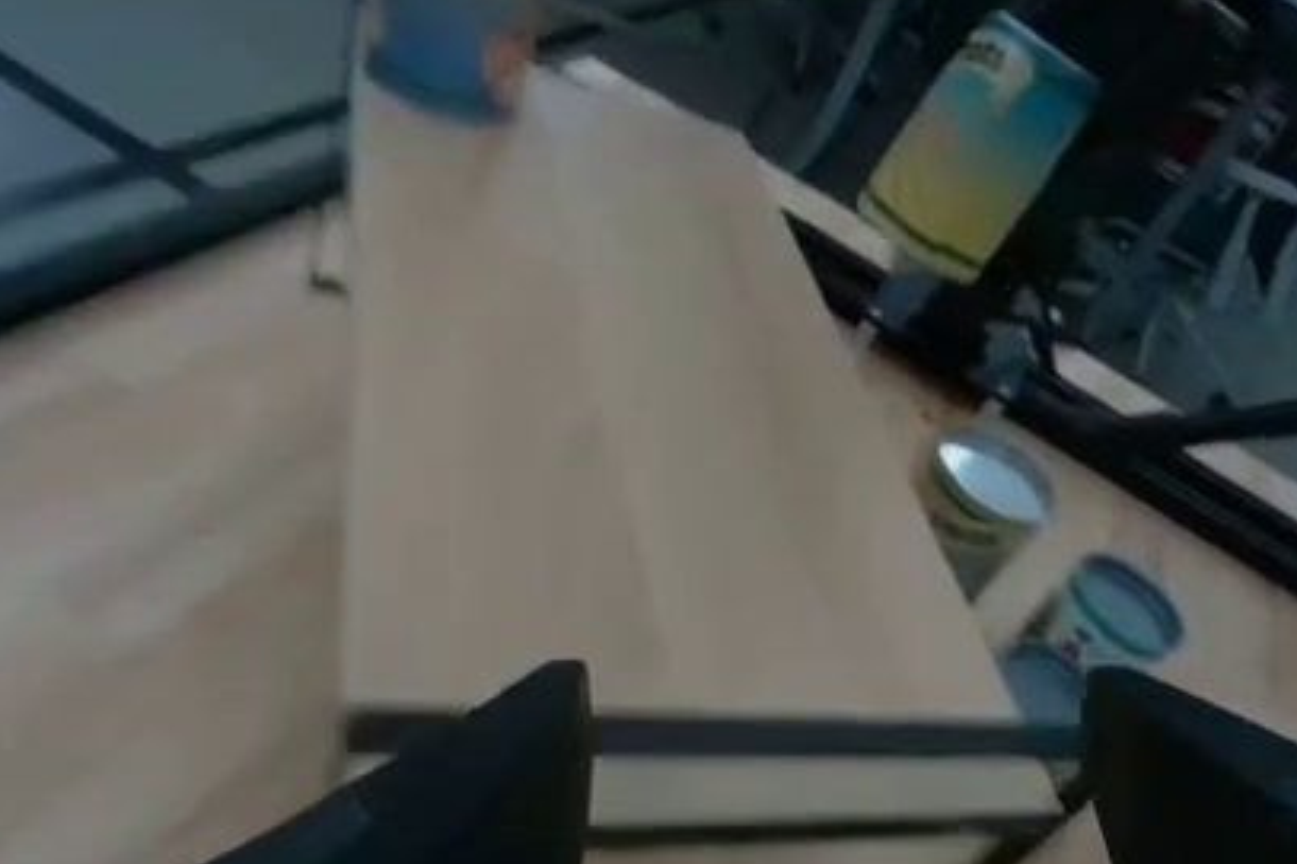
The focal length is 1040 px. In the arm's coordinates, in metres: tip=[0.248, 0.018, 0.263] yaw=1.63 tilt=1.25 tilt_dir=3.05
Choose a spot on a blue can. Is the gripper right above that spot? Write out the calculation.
Blue can: at (454, 52)
Where the gripper would land: below the image
Gap right in the image: about -0.110 m
Gap up in the image: about 0.366 m
Image right, in the arm's axes = (cos(yaw), sin(yaw)) = (cos(1.63), sin(1.63)) = (-0.059, 0.998)
Image up, in the arm's axes = (-sin(yaw), cos(yaw)) = (-0.998, -0.059)
Move = gap right * image right + gap up * image up = -0.110 * (-0.059, 0.998) + 0.366 * (-0.998, -0.059) = (-0.359, -0.131) m
Target = tip + move = (0.248, 0.018) + (-0.359, -0.131) = (-0.111, -0.113) m
Length of the move = sqrt((-0.359)^2 + (-0.131)^2) = 0.382 m
Lined up (within 0.02 m)? 0.382 >= 0.02, so no
